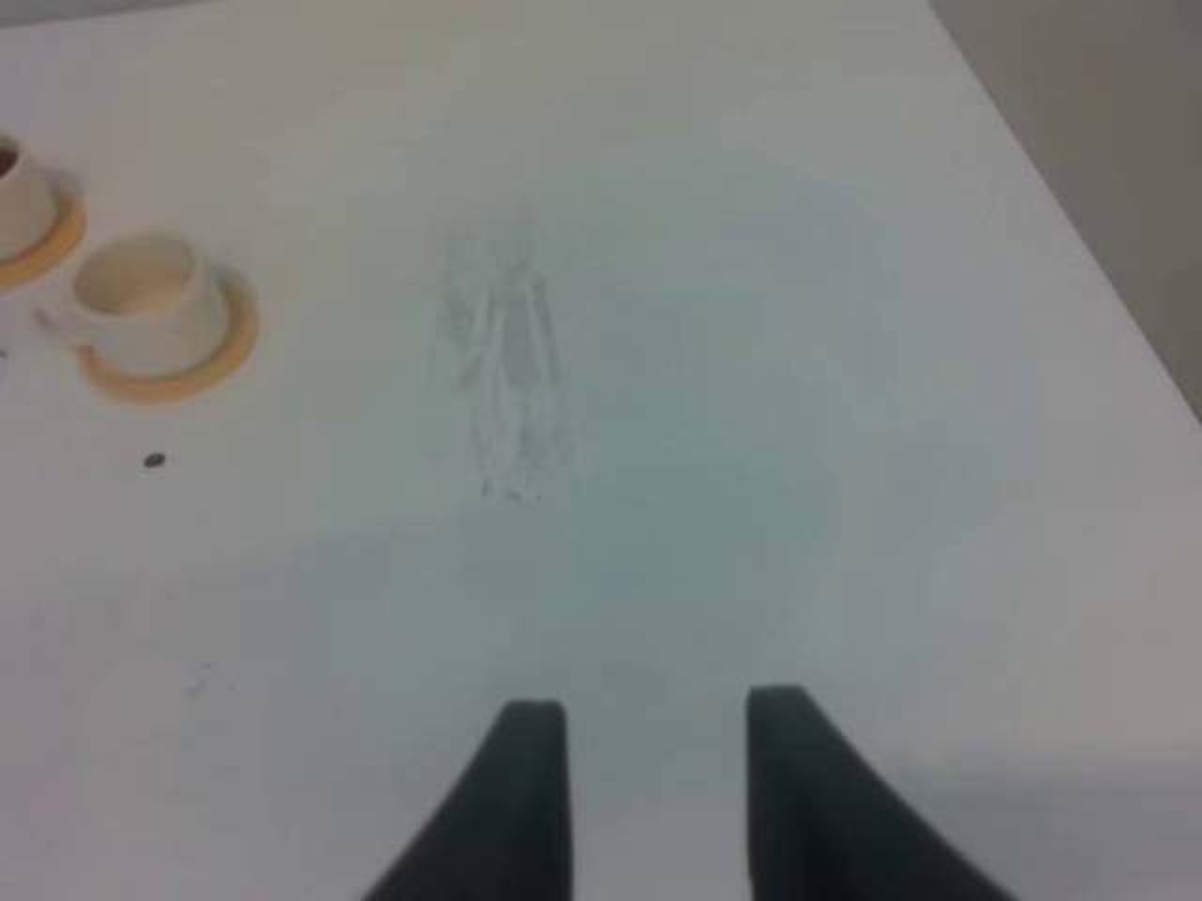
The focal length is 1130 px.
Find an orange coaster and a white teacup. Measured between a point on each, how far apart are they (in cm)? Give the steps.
Orange coaster: at (40, 261), depth ≈ 52.2 cm
White teacup: at (143, 327), depth ≈ 44.2 cm
Difference in the image plane ≈ 8.8 cm
Depth difference = 52.2 − 44.2 = 8.0 cm
Total distance = √(difference in the image plane² + depth difference²) = √(8.8² + 8.0²) = 11.9 cm
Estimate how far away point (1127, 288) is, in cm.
59.3
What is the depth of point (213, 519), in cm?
43.4
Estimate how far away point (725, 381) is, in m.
0.47
